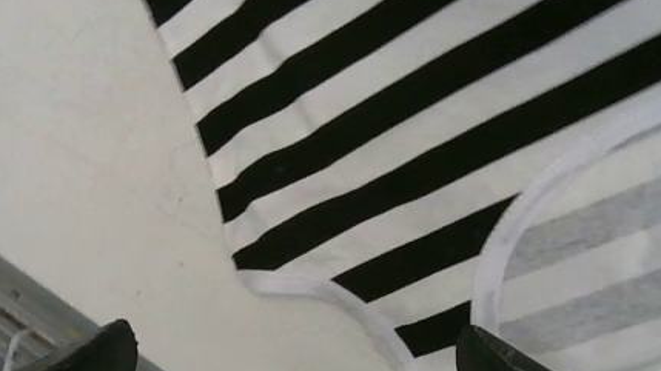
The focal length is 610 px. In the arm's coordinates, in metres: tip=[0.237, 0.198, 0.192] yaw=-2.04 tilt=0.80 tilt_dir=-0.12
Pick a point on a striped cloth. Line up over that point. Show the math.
Striped cloth: pixel (389, 56)
Spot straight below the gripper: (421, 258)
Gap right in the image ≈ -0.019 m
Gap up in the image ≈ 0.101 m
Image right, in the arm's axes = (cos(yaw), sin(yaw)) = (cos(-2.04), sin(-2.04)) = (-0.452, -0.892)
Image up, in the arm's axes = (-sin(yaw), cos(yaw)) = (0.892, -0.452)
Move = gap right * image right + gap up * image up = -0.019 * (-0.452, -0.892) + 0.101 * (0.892, -0.452) = (0.099, -0.029) m
Goal = tip + move = (0.237, 0.198) + (0.099, -0.029) = (0.336, 0.169) m
Distance to move = sqrt(0.099^2 + (-0.029)^2) = 0.103 m
Lined up before the move (within 0.02 m)? 0.103 >= 0.02, so no
